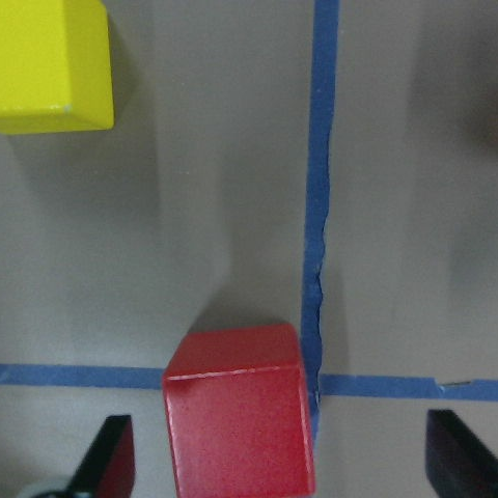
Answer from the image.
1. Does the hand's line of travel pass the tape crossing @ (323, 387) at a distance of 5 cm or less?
Yes
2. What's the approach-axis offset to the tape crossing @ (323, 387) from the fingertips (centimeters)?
Around 5.1 cm to go.
